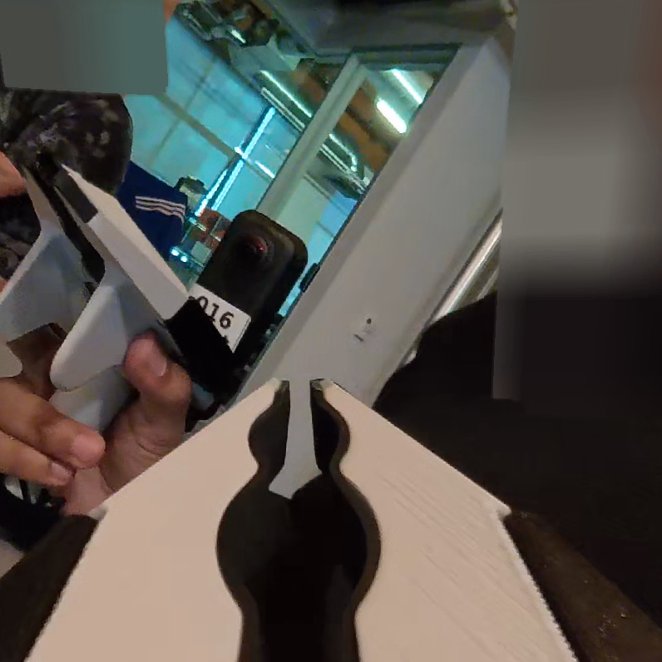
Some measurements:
How far back from the lens is the point at (x=381, y=56)? Round it. Say it as you would aloud.
=> four hundred eight centimetres
Does the point at (x=280, y=659) fall at a range of less than 10 centimetres from the camera? (Y/N)
=> N
How far back is the point at (x=503, y=465) relative to the point at (x=416, y=446), as seen by the camera? Round it. Say it as you would aloud.
=> twenty centimetres
distance from camera to the point at (x=152, y=306)? Round it. Say it as you would aloud.
=> twenty-five centimetres
